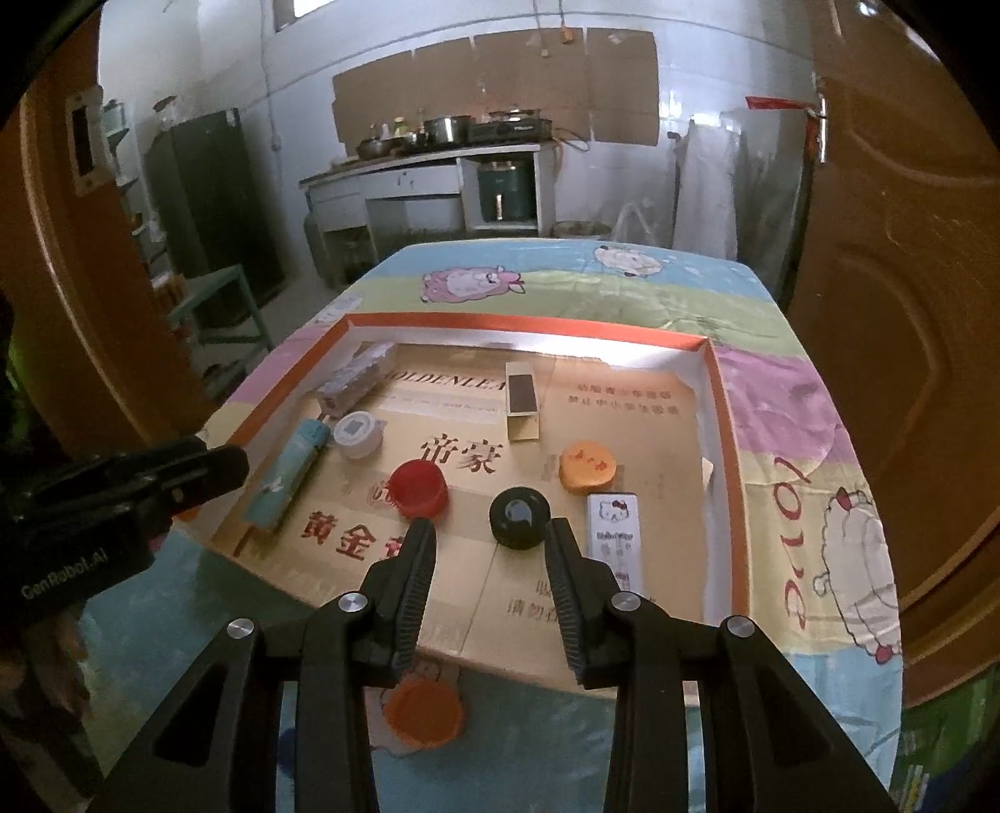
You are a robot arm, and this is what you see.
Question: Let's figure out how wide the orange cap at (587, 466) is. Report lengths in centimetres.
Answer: 3.0 cm.

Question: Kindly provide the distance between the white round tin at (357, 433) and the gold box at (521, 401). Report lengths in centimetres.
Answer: 10.0 cm.

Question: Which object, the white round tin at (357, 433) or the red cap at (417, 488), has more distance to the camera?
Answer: The white round tin.

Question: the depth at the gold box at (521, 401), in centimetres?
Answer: 21.9 cm.

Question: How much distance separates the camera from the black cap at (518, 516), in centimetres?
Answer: 17.7 cm.

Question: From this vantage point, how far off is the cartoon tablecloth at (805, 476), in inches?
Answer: 7.3 in.

